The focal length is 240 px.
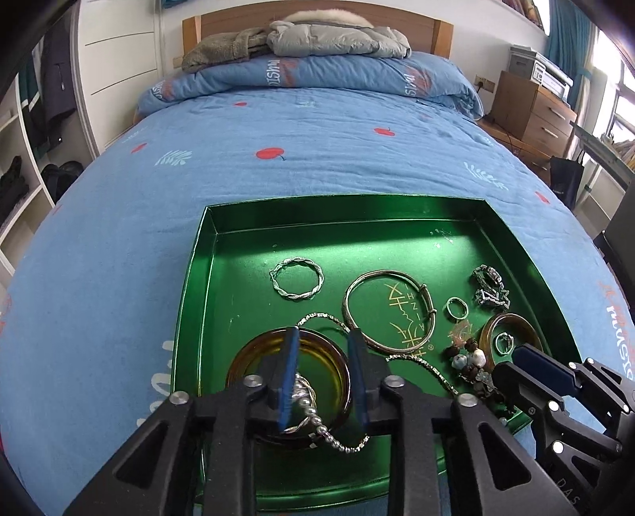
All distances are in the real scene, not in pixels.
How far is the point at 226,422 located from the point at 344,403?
3.24 inches

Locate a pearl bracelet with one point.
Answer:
(318, 425)

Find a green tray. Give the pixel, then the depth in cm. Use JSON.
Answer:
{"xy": [199, 286], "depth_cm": 16.2}

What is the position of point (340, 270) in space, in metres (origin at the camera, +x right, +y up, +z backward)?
(0.014, 0.000, -0.196)

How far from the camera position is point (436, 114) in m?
0.65

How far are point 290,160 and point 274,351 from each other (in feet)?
0.89

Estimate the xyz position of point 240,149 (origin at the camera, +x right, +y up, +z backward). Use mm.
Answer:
(-133, 197, -347)

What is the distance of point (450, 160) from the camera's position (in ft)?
1.25

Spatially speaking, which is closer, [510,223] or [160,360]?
[160,360]

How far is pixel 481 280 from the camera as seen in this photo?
0.617 ft

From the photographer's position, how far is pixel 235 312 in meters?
0.17

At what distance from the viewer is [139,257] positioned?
19.8 centimetres

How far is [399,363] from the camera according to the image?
0.491 ft

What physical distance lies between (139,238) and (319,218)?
0.659ft

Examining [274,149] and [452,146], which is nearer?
[274,149]

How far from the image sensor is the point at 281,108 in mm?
522

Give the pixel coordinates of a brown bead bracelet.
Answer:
[472, 359]

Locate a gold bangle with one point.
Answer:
[357, 286]

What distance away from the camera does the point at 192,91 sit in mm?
696

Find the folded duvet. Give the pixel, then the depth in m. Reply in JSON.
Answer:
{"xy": [318, 76], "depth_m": 0.713}

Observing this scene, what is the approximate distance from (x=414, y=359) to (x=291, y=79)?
0.99 metres

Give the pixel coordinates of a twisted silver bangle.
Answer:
(296, 278)
